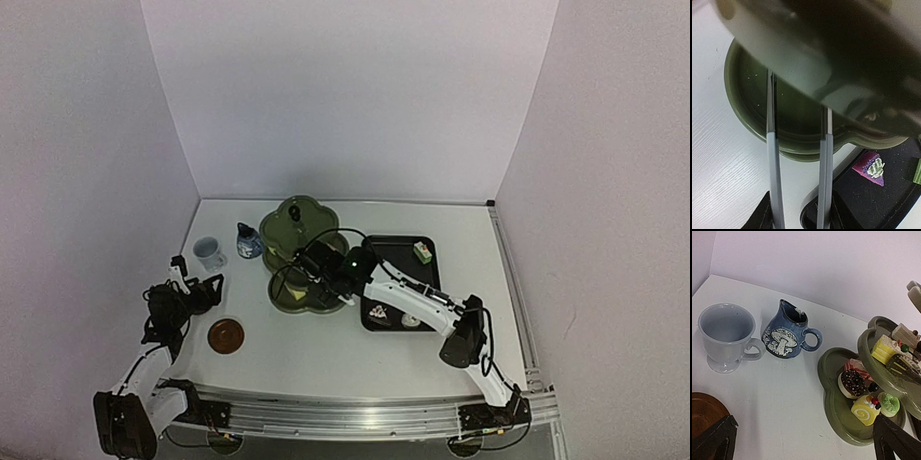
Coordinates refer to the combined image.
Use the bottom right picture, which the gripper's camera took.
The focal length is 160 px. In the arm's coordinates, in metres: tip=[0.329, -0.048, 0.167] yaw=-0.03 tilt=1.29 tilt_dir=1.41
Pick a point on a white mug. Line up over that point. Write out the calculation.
White mug: pixel (727, 336)
Spot straight below the gripper: (758, 452)
Gap right in the picture ≈ -0.096 m
Gap up in the picture ≈ 0.166 m
Picture right, in the arm's axes = (cos(yaw), sin(yaw)) = (cos(-0.03), sin(-0.03)) = (1.000, -0.030)
Picture up, in the arm's axes = (-sin(yaw), cos(yaw)) = (0.030, 1.000)
Move = gap right × picture right + gap up × picture up = -0.096 × (1.000, -0.030) + 0.166 × (0.030, 1.000) = (-0.091, 0.169) m
New position = tip + move = (0.329, -0.048) + (-0.091, 0.169) = (0.238, 0.121) m
Length of the move = √((-0.091)² + 0.169²) = 0.192 m
Lined up already (within 0.02 m)? 0.192 ≥ 0.02, so no
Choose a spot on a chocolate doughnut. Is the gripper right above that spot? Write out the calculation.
Chocolate doughnut: pixel (852, 382)
Spot straight below the gripper: (758, 452)
Gap right in the picture ≈ 0.170 m
Gap up in the picture ≈ 0.152 m
Picture right, in the arm's axes = (cos(yaw), sin(yaw)) = (cos(-0.03), sin(-0.03)) = (1.000, -0.030)
Picture up, in the arm's axes = (-sin(yaw), cos(yaw)) = (0.030, 1.000)
Move = gap right × picture right + gap up × picture up = 0.170 × (1.000, -0.030) + 0.152 × (0.030, 1.000) = (0.175, 0.147) m
New position = tip + move = (0.329, -0.048) + (0.175, 0.147) = (0.504, 0.099) m
Length of the move = √(0.175² + 0.147²) = 0.229 m
Lined up (within 0.02 m)? 0.229 ≥ 0.02, so no
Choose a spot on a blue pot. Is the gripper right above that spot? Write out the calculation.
Blue pot: pixel (786, 331)
Spot straight below the gripper: (758, 452)
Gap right in the picture ≈ 0.005 m
Gap up in the picture ≈ 0.205 m
Picture right, in the arm's axes = (cos(yaw), sin(yaw)) = (cos(-0.03), sin(-0.03)) = (1.000, -0.030)
Picture up, in the arm's axes = (-sin(yaw), cos(yaw)) = (0.030, 1.000)
Move = gap right × picture right + gap up × picture up = 0.005 × (1.000, -0.030) + 0.205 × (0.030, 1.000) = (0.011, 0.205) m
New position = tip + move = (0.329, -0.048) + (0.011, 0.205) = (0.340, 0.157) m
Length of the move = √(0.011² + 0.205²) = 0.205 m
Lined up (within 0.02 m)? 0.205 ≥ 0.02, so no
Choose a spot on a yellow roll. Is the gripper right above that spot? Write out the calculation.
Yellow roll: pixel (866, 406)
Spot straight below the gripper: (758, 452)
Gap right in the picture ≈ 0.186 m
Gap up in the picture ≈ 0.094 m
Picture right, in the arm's axes = (cos(yaw), sin(yaw)) = (cos(-0.03), sin(-0.03)) = (1.000, -0.030)
Picture up, in the arm's axes = (-sin(yaw), cos(yaw)) = (0.030, 1.000)
Move = gap right × picture right + gap up × picture up = 0.186 × (1.000, -0.030) + 0.094 × (0.030, 1.000) = (0.189, 0.088) m
New position = tip + move = (0.329, -0.048) + (0.189, 0.088) = (0.518, 0.040) m
Length of the move = √(0.189² + 0.088²) = 0.208 m
Lined up (within 0.02 m)? 0.208 ≥ 0.02, so no
